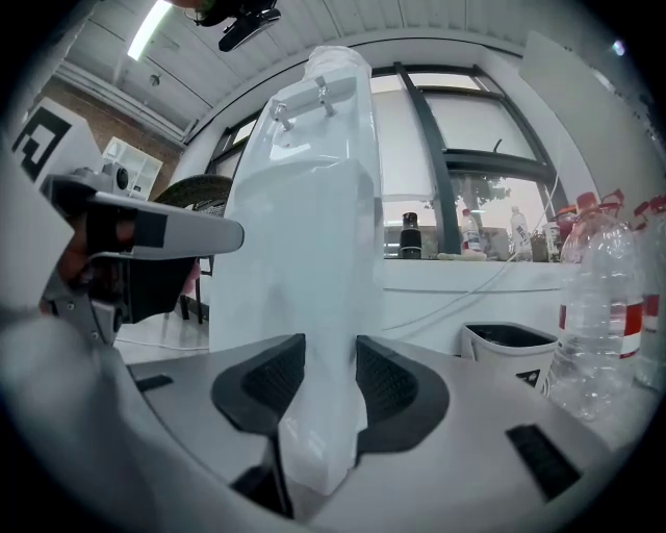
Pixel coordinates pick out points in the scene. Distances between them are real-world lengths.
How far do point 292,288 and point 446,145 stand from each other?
118.8cm

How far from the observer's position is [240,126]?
1784 millimetres

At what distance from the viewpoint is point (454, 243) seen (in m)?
0.619

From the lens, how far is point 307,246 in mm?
155

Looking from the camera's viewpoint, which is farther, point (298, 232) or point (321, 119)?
point (321, 119)

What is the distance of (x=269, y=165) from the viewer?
0.290 m

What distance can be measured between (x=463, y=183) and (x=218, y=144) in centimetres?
308.6

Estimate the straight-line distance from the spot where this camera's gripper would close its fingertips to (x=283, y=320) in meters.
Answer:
0.062

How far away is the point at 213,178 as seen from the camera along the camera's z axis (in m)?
0.375

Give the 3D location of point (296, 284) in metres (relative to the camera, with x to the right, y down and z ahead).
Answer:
(-0.038, 0.023, 0.152)

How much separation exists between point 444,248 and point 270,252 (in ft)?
2.454

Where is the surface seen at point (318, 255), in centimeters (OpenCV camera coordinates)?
(-1.5, -0.6, 15.1)

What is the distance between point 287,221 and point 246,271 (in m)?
0.077

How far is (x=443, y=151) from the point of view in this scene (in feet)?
2.292

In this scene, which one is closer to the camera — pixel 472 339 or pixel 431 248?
pixel 472 339

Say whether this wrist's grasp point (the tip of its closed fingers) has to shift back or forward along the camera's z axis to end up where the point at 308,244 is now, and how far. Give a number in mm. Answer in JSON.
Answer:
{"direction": "forward", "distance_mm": 49}

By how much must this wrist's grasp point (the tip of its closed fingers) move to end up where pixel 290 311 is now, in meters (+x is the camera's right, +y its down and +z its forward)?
(-0.037, -0.003, 0.042)

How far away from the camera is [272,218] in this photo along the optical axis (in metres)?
0.171

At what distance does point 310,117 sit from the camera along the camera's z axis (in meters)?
0.286

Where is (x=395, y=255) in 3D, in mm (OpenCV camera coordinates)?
(277, -26, 682)

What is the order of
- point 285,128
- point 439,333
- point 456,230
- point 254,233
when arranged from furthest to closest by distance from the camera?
1. point 456,230
2. point 439,333
3. point 285,128
4. point 254,233

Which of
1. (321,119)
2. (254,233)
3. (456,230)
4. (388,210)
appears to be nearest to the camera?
(254,233)

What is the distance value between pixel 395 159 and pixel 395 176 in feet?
0.428

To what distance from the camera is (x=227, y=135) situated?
1.831 m

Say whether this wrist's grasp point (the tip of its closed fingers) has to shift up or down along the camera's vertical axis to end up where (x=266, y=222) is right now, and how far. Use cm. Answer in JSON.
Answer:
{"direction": "up", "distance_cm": 9.9}

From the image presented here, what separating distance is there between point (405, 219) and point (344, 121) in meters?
0.518
